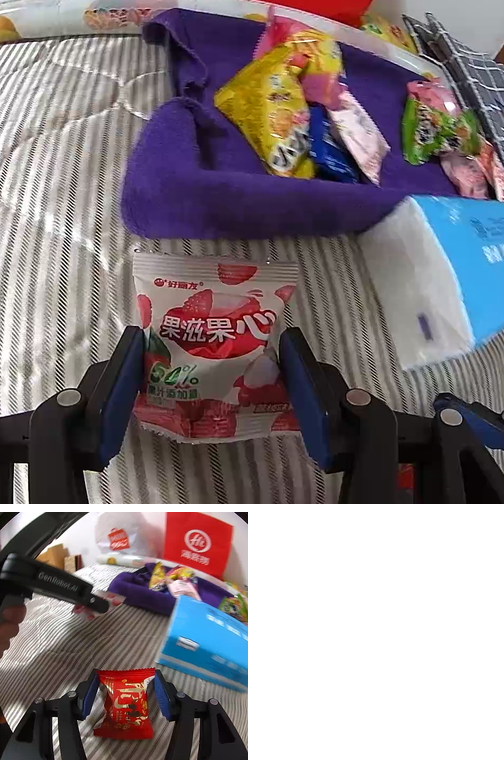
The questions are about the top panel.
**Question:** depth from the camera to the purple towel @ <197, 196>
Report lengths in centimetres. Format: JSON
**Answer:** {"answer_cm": 14.7}

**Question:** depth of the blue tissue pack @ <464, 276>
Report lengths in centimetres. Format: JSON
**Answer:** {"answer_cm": 14.1}

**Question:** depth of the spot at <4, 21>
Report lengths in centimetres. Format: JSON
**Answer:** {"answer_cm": 17.4}

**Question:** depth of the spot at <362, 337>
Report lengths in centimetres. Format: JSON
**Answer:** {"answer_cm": 17.5}

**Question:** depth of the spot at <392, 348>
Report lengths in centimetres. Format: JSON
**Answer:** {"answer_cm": 17.7}

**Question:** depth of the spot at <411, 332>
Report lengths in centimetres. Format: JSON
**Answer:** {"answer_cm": 16.6}

